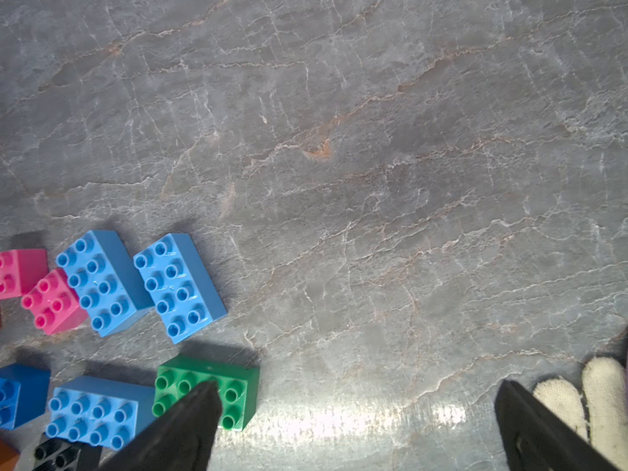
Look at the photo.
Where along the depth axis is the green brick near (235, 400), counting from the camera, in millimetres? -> 195
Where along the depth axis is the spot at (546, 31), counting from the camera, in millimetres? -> 175
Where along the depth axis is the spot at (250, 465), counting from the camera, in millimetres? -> 215
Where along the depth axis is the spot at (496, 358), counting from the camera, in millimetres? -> 178
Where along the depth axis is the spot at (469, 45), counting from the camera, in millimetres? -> 186
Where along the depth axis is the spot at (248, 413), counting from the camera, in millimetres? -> 205
